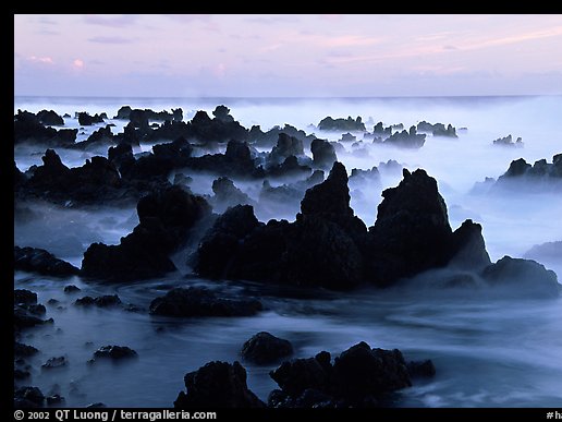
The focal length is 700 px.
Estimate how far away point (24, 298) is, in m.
9.297
